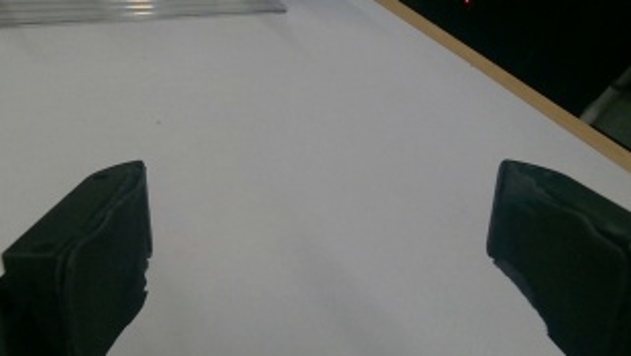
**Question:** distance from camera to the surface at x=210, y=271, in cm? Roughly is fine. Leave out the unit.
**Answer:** 19

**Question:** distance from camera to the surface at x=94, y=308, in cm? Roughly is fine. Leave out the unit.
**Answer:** 7

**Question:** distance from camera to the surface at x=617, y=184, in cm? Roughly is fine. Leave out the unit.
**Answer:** 36

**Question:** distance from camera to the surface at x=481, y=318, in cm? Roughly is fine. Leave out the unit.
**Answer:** 22

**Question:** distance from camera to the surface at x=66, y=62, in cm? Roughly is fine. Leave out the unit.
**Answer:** 25

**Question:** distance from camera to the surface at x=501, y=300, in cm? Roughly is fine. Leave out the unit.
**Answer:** 23

